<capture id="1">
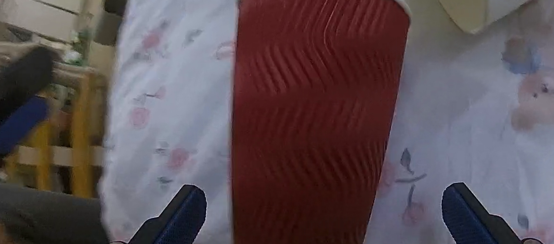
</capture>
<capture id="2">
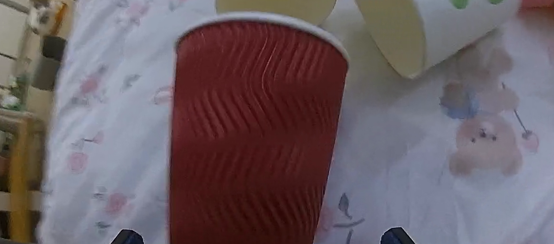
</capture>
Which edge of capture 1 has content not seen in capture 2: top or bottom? Bottom
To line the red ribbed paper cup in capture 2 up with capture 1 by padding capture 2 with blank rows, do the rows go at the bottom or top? Bottom
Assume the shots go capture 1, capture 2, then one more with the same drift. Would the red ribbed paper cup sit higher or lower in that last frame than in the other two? Lower
